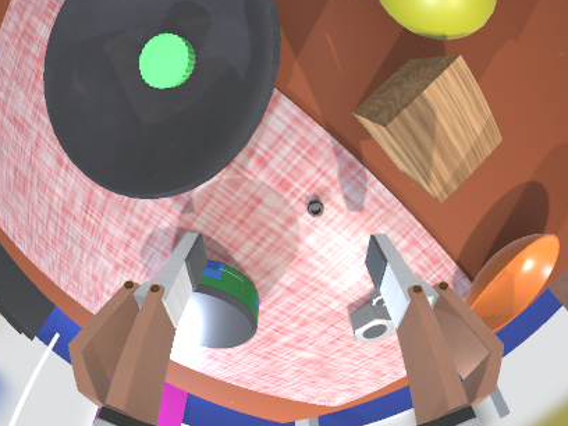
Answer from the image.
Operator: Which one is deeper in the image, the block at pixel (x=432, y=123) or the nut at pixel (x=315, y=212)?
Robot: the nut
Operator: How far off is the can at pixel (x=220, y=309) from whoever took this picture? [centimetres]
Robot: about 16.5 centimetres
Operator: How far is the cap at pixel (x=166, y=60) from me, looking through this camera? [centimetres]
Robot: about 10.4 centimetres
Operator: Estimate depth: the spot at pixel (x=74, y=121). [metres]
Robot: about 0.108 metres
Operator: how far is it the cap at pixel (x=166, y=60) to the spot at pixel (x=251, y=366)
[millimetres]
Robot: about 327 millimetres
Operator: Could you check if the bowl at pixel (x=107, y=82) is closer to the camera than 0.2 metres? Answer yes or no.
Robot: yes
